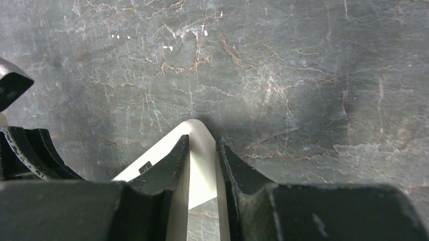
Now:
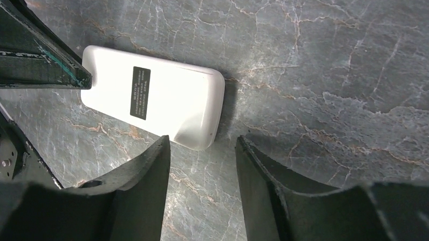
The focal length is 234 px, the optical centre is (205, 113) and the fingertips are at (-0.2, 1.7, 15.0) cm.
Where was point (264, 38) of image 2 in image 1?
[258, 112]
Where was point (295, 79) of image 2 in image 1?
[302, 140]
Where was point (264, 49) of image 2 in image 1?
[262, 122]
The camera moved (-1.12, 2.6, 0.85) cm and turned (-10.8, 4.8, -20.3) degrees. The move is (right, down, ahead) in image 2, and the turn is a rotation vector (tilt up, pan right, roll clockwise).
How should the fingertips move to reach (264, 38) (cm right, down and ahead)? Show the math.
Same point in image 1: (258, 112)
Lens distortion: small
Corrected for the turn = (258, 112) rotated by (10.8, -4.8, 20.3) degrees = (243, 84)
Shift in y = 84 - 38 = 46 px
Pixels from centre = 84 - 113 = -29 px
Depth = (focal length * move down - pixels from centre * move ahead) / shift = (234 * 2.6 - (-29) * 0.85) / 46 = (608.4 - (-24.65)) / 46 = 633.05 / 46 = 13.8 cm
Right of the camera = (x - centre x) * depth / focal length = (264 - 205) * 13.8 / 234 = 3.5 cm
Down from the camera = (y - centre y) * depth / focal length = (38 - 113) * 13.8 / 234 = -4.4 cm
From the fingertips = (right, down, depth) - fingertips = (3.5, -4.4, 13.8) - (-0.2, 1.7, 15.0) = (3.7, -6.1, -1.2) cm
Between the fingers? no
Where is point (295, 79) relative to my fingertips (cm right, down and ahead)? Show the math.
Same point in image 1: (302, 140)
Lens distortion: small
Corrected for the turn = (302, 140) rotated by (10.8, -4.8, 20.3) degrees = (272, 124)
Shift in y = 124 - 79 = 45 px
Pixels from centre = 124 - 113 = 11 px
Depth = (focal length * move down - pixels from centre * move ahead) / shift = (234 * 2.6 - 11 * 0.85) / 45 = (608.4 - 9.35) / 45 = 599.05 / 45 = 13.3 cm
Right of the camera = (x - centre x) * depth / focal length = (295 - 205) * 13.3 / 234 = 5.1 cm
Down from the camera = (y - centre y) * depth / focal length = (79 - 113) * 13.3 / 234 = -1.9 cm
From the fingertips = (right, down, depth) - fingertips = (5.1, -1.9, 13.3) - (-0.2, 1.7, 15.0) = (5.3, -3.6, -1.7) cm
Between the fingers? no
